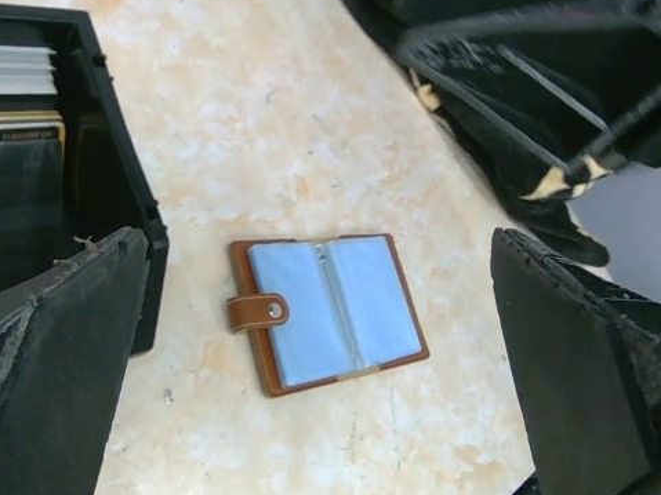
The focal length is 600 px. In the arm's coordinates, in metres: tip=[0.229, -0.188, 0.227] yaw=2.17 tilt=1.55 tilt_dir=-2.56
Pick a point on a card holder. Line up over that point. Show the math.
Card holder: pixel (322, 310)
Spot straight below the gripper: (62, 435)
Error right in the image ~ 0.150 m
Error up in the image ~ 0.104 m
Image right, in the arm's axes = (cos(yaw), sin(yaw)) = (cos(2.17), sin(2.17)) = (-0.564, 0.826)
Image up, in the arm's axes = (-sin(yaw), cos(yaw)) = (-0.826, -0.564)
Move = error right * image right + error up * image up = 0.150 * (-0.564, 0.826) + 0.104 * (-0.826, -0.564) = (-0.171, 0.065) m
Target = tip + move = (0.229, -0.188) + (-0.171, 0.065) = (0.058, -0.123) m
Length of the move = sqrt((-0.171)**2 + 0.065**2) = 0.183 m
Lined up before the move (within 0.02 m)? 0.183 >= 0.02, so no
